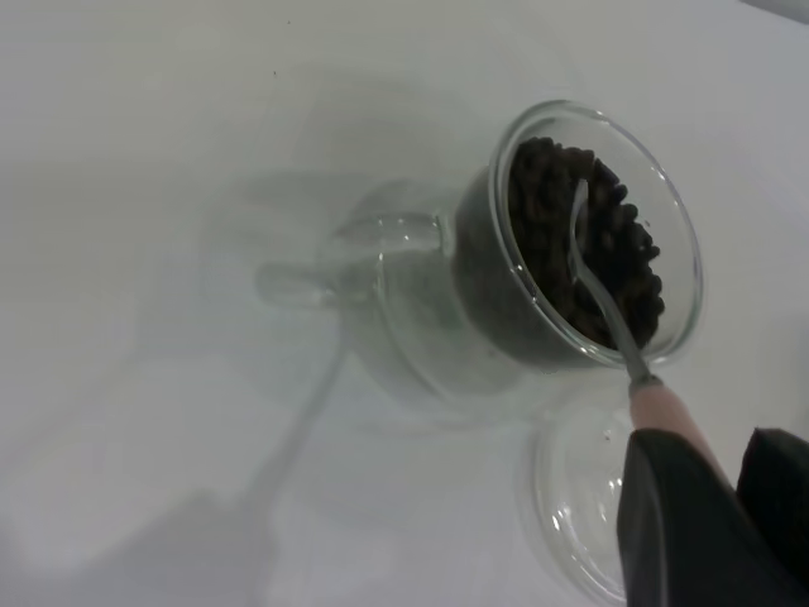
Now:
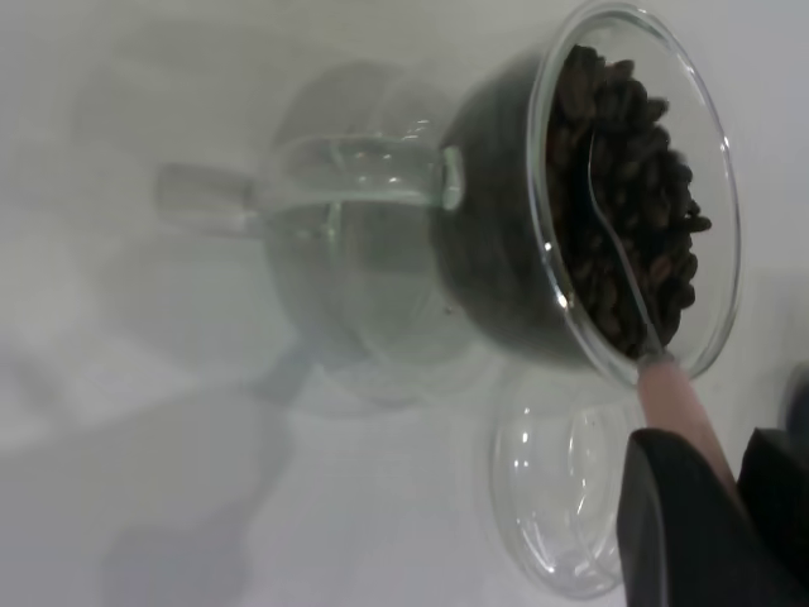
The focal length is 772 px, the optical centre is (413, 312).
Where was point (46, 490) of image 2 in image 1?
[175, 511]
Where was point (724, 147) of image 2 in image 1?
[674, 197]
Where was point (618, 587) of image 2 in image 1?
hidden
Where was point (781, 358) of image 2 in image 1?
out of view
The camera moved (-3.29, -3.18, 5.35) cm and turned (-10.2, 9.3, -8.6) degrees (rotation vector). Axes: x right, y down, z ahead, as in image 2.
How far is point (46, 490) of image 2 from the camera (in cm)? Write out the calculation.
Same point in image 1: (175, 511)
Lens distortion: small
Without the rotation = (175, 511) rotated by (10.2, -9.3, 8.6) degrees = (19, 330)
Shift in y = 330 - 490 = -160 px
Pixels from centre = 330 - 312 = 18 px
Depth = (focal length * move down - pixels from centre * move ahead) / shift = (772 * (-3.18) - 18 * 5.35) / (-160) = (-2454.96 - 96.3) / (-160) = -2551.26 / (-160) = 15.9 cm
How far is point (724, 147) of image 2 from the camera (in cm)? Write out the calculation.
Same point in image 1: (674, 197)
Lens distortion: small
Without the rotation = (674, 197) rotated by (10.2, -9.3, 8.6) degrees = (572, 91)
Shift in x = 572 - 724 = -152 px
Pixels from centre = 572 - 413 = 159 px
Depth = (focal length * move right - pixels from centre * move ahead) / shift = (772 * (-3.29) - 159 * 5.35) / (-152) = (-2539.88 - 850.65) / (-152) = -3390.53 / (-152) = 22.3 cm
